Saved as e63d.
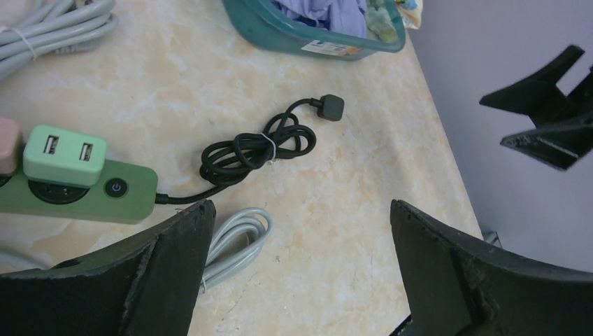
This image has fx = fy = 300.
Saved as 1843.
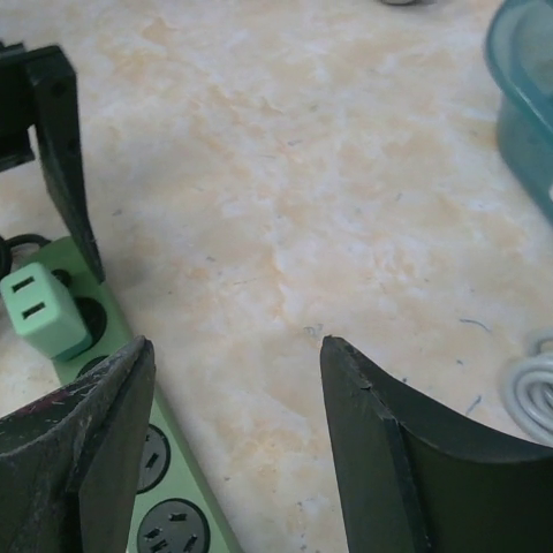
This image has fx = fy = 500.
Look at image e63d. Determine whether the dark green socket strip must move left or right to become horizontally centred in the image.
Right.
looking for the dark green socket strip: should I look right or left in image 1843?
Left.
